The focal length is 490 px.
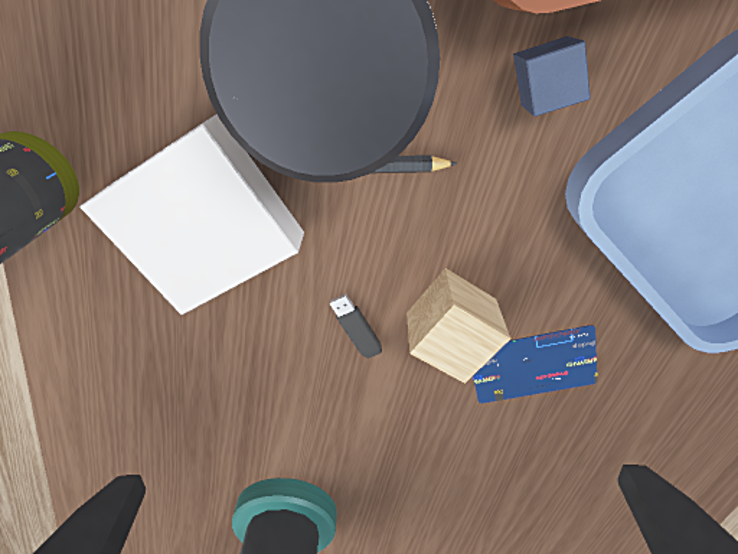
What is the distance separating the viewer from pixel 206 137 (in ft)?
0.793

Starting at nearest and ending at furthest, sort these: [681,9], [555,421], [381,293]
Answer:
[681,9] → [381,293] → [555,421]

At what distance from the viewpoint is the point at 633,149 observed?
0.808 ft

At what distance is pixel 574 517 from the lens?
0.436 meters

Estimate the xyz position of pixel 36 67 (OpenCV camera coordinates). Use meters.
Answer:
(-0.171, -0.108, 0.252)

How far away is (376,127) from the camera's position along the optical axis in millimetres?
156

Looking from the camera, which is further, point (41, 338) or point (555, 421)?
point (555, 421)

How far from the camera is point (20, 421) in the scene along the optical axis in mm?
1664

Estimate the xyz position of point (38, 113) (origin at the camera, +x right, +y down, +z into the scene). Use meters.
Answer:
(-0.179, -0.088, 0.264)

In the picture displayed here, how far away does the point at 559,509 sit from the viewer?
431mm

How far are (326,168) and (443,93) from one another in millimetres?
121

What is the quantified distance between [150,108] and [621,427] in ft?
1.284

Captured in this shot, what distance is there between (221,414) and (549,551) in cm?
33.6

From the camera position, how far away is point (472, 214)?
28.9 cm

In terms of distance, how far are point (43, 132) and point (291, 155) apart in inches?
7.55

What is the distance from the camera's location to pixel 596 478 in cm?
40.8

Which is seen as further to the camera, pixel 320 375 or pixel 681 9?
pixel 320 375
